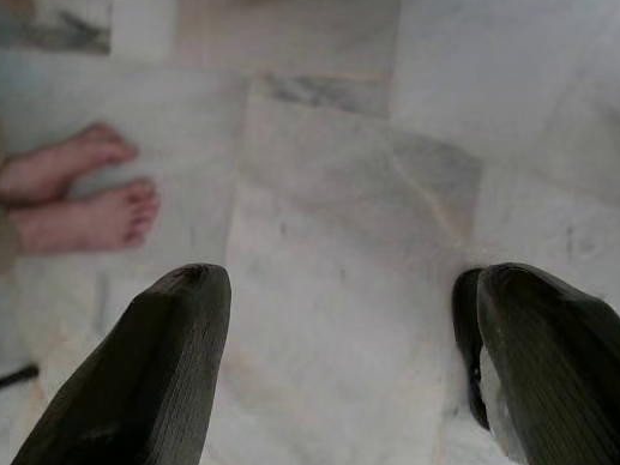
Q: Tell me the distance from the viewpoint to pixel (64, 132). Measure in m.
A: It's about 0.809 m away.
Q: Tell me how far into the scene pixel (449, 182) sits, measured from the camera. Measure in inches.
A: It's 24.0 in away.
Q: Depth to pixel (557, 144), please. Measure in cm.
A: I'd say 57.8 cm.
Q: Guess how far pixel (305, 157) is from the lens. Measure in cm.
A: Estimated at 65.8 cm.
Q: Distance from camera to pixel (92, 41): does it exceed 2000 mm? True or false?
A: false
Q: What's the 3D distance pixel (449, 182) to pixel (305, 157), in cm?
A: Estimated: 19.2 cm.
